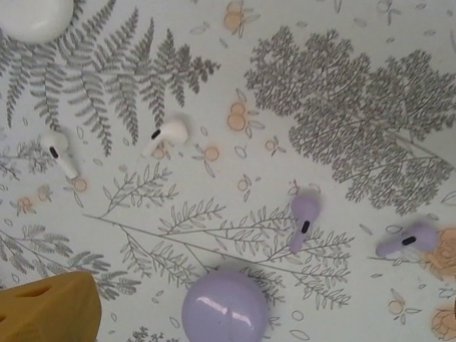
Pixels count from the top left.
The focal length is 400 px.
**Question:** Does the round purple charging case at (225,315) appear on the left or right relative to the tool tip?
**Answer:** left

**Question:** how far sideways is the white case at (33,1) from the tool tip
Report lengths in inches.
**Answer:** left: 5.8 in

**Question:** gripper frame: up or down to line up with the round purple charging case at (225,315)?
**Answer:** down

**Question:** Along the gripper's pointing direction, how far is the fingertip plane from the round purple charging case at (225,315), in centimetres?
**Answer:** 8.4 cm

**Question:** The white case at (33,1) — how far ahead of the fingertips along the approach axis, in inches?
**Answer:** 7.1 in

